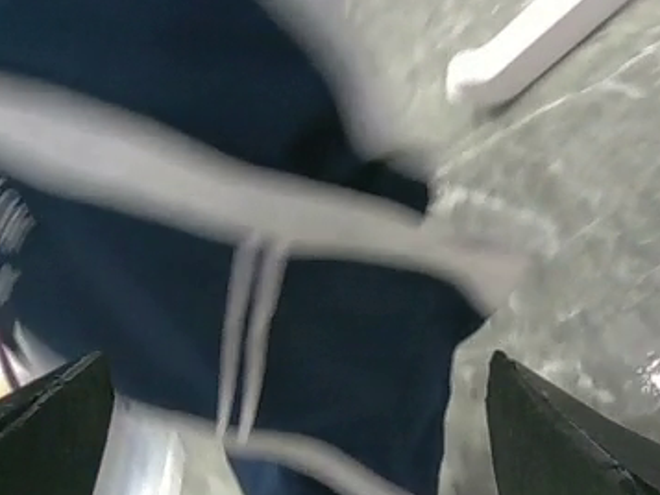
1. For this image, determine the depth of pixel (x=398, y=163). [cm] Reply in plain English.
In camera coordinates, pixel (x=398, y=163) has a depth of 19.4 cm.
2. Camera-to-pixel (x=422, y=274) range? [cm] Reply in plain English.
Pixel (x=422, y=274) lies at roughly 20.1 cm from the camera.
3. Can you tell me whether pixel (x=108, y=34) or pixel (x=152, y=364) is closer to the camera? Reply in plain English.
From the camera's viewpoint, the closer of pixel (x=108, y=34) and pixel (x=152, y=364) is pixel (x=108, y=34).
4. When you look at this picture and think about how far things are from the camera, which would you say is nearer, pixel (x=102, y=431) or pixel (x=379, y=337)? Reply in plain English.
Of pixel (x=102, y=431) and pixel (x=379, y=337), nearest the camera position is pixel (x=102, y=431).
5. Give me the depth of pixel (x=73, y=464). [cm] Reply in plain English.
Pixel (x=73, y=464) sits 12.5 cm from the camera.
